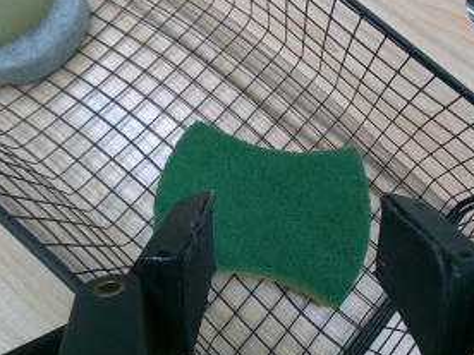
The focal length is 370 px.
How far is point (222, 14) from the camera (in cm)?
22.8
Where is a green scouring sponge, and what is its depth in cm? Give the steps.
Location: (280, 211)
Edge pixels: (164, 169), (368, 237)
Size in the image = sqrt((368 - 164)**2 + (237 - 169)**2) = 215 px
True size ~ 9.9 cm
Depth = focal length * true size / size in the image = 370 * 9.9 / 215 = 17.0 cm
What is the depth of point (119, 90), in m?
0.212
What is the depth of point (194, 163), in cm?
17.6
